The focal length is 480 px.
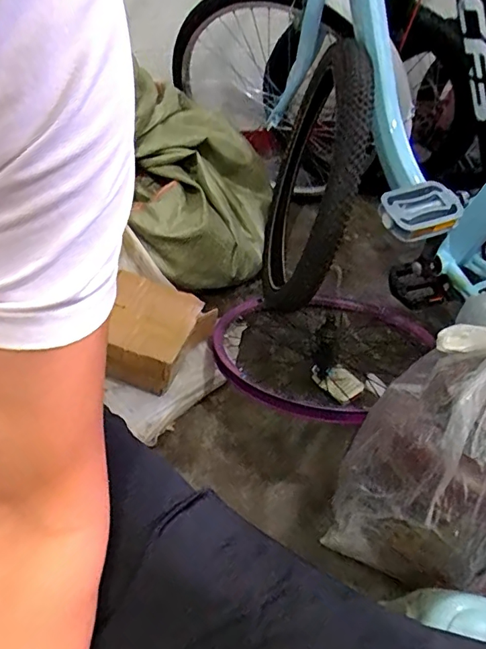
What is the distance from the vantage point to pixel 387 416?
0.552m

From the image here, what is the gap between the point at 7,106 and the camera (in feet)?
0.550

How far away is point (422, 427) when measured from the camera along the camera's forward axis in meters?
0.502

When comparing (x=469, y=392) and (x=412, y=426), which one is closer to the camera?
(x=469, y=392)

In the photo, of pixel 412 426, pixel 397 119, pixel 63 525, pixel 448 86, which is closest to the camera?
pixel 63 525

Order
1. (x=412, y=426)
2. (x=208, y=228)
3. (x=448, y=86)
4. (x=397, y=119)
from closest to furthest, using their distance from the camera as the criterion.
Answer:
(x=412, y=426) → (x=397, y=119) → (x=208, y=228) → (x=448, y=86)

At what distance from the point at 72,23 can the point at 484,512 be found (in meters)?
0.507

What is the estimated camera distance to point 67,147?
0.185 meters

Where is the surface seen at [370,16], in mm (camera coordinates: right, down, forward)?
(204, -495, 779)

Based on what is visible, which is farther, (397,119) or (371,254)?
(371,254)

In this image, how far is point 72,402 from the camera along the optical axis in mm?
254

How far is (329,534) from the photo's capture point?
693 mm

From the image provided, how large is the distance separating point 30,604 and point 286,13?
1031 millimetres

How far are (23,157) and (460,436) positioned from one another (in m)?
0.440

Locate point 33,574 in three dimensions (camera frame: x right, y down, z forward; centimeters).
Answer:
(-12.1, 14.4, 27.9)

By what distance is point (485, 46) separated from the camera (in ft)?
2.511

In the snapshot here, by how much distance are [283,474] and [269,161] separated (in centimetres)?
99.2

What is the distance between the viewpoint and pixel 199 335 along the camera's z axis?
2.813ft

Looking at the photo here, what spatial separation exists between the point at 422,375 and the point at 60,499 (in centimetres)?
42.8

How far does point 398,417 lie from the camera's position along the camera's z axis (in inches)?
21.11

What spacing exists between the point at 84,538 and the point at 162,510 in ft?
0.205

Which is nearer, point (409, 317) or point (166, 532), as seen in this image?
point (166, 532)

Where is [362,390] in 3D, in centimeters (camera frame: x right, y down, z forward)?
(21.8, 12.1, 88.4)
